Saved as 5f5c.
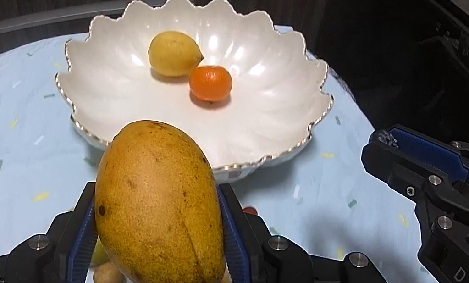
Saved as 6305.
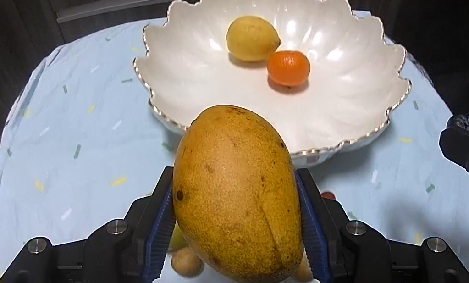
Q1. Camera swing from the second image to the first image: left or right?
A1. right

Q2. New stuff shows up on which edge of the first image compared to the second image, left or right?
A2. right

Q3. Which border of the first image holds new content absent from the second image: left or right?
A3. right

